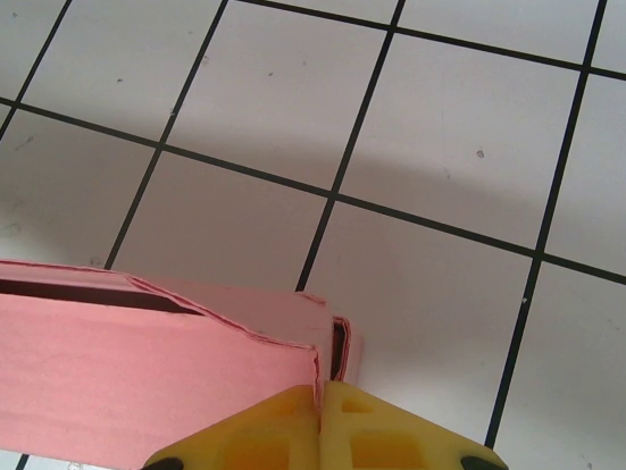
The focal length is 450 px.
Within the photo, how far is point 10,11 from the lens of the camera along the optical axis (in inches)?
11.20

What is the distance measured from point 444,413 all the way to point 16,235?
0.783ft

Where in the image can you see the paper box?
(105, 367)

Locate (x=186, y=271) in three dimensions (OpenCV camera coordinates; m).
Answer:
(-0.063, 0.019, 0.225)

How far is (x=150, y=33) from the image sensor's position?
0.873 ft

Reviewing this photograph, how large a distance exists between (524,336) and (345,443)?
0.158 m

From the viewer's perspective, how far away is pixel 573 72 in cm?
22.7

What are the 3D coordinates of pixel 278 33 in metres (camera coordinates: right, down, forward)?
(-0.019, -0.113, 0.255)

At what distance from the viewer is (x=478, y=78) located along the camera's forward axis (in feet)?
0.761

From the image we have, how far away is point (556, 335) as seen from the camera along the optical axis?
196 mm

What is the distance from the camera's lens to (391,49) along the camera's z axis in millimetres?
243

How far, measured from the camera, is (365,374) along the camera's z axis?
0.661 feet

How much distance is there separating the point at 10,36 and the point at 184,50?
11.8 cm

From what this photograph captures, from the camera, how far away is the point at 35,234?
0.792 ft

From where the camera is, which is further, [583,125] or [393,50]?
[393,50]

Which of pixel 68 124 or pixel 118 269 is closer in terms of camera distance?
pixel 118 269

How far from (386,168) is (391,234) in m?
0.034

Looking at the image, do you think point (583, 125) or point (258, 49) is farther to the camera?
point (258, 49)
